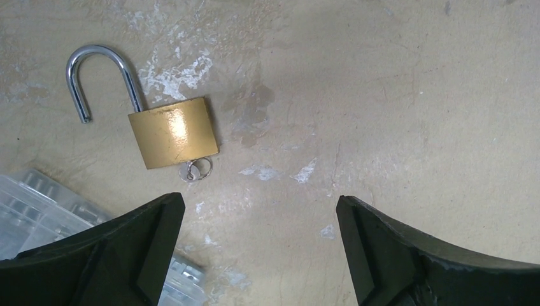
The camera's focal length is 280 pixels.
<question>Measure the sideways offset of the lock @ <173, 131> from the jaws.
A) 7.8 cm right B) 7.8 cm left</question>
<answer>B</answer>
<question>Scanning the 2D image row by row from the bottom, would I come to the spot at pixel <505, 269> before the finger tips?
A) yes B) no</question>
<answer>A</answer>
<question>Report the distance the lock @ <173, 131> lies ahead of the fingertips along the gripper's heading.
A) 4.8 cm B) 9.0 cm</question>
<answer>B</answer>
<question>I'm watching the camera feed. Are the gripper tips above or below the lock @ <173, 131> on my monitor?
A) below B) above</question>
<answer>A</answer>
